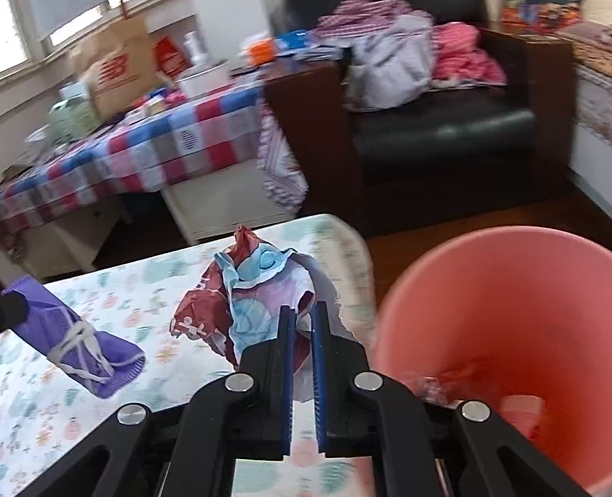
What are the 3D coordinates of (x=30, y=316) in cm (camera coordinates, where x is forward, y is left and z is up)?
(15.1, 15.8, -4.3)

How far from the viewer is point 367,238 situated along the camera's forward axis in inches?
41.06

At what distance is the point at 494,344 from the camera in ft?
1.054

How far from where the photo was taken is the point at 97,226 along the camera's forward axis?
1.304 m

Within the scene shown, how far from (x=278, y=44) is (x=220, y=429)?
3.913ft

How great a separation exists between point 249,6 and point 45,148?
39.36 inches

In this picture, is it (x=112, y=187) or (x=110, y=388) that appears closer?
(x=110, y=388)

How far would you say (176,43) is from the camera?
131.4 centimetres

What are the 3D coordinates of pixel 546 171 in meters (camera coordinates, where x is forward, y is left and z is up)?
(0.887, -0.760, 0.228)

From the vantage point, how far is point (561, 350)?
265 mm

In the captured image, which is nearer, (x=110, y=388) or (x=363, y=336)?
(x=110, y=388)

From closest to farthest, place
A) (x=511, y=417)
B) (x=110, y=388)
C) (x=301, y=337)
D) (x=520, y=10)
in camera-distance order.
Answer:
(x=301, y=337)
(x=110, y=388)
(x=511, y=417)
(x=520, y=10)

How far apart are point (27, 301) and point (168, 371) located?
0.154 metres

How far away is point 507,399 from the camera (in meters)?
0.284

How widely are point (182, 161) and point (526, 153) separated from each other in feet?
3.286

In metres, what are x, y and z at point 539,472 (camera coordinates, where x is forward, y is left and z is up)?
(0.046, -0.046, -0.045)

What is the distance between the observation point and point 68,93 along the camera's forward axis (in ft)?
3.422

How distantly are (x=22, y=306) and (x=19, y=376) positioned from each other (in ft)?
0.910

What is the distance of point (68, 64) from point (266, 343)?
196.6cm

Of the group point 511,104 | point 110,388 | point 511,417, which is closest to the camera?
point 110,388

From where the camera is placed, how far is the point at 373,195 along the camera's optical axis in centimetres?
93.6

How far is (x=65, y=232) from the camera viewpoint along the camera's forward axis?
110.5 cm

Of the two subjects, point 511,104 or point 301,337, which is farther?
point 511,104
